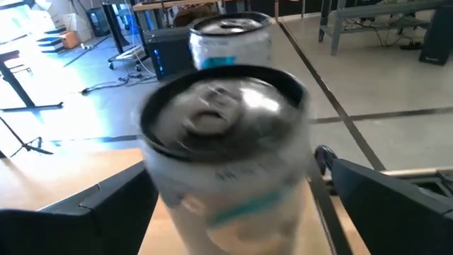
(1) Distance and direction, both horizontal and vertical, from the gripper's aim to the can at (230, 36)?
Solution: The move is 11 mm left and 59 mm up.
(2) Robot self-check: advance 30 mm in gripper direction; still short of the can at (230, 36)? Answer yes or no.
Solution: yes
